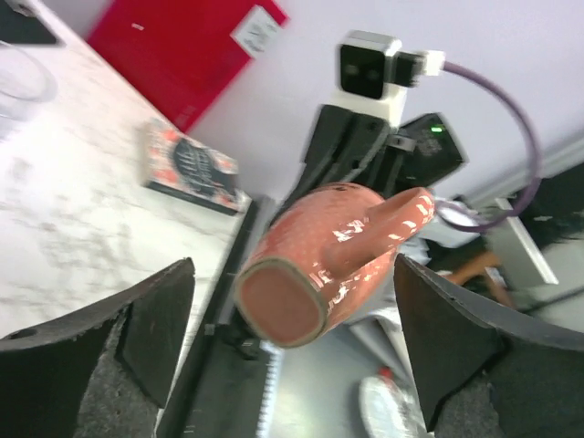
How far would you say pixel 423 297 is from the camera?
117 mm

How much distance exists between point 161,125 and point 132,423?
605 millimetres

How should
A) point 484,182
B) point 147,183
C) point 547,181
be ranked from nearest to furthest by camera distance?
point 147,183, point 484,182, point 547,181

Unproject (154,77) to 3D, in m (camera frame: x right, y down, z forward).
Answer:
(-0.271, -0.273, 0.675)

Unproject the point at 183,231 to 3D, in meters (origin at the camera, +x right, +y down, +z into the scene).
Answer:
(-0.187, 0.018, 0.589)

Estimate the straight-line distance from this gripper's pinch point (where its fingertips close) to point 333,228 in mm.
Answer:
32

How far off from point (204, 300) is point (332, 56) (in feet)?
1.610

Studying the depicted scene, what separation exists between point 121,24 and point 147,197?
332 mm

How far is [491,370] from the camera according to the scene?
7.7 cm

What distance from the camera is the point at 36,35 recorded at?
56.0cm

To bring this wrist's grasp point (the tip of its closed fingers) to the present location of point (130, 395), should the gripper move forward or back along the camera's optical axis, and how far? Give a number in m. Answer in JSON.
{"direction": "back", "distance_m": 0.053}

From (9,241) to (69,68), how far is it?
1.108ft

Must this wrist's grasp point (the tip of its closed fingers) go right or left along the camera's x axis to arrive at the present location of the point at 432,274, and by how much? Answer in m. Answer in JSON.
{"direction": "right", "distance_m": 0.047}

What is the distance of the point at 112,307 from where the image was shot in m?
0.093

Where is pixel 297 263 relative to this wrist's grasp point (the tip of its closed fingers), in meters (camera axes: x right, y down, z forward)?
(0.002, 0.000, 0.005)

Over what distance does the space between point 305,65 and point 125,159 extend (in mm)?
366

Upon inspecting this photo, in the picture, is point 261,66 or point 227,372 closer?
point 227,372

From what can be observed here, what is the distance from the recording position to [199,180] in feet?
2.127

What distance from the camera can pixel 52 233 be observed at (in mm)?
423

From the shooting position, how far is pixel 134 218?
1.722 feet

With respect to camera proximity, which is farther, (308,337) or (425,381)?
(308,337)

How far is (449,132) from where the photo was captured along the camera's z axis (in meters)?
0.318

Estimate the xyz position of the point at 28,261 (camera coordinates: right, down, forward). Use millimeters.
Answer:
(-294, 45, 387)

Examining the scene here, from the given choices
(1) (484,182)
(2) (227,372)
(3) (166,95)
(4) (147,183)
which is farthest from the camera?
(1) (484,182)

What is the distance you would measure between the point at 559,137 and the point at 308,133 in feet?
1.655

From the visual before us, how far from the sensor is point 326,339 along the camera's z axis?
737 millimetres

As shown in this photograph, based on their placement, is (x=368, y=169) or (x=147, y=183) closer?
(x=368, y=169)
